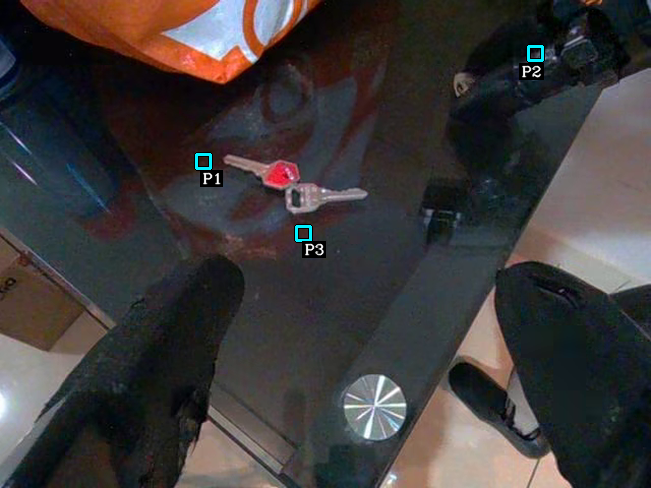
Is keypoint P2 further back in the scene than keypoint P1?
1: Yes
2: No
2
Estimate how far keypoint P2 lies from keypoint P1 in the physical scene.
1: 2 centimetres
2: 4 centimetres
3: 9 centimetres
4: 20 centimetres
4
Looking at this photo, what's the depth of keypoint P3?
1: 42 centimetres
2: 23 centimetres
2
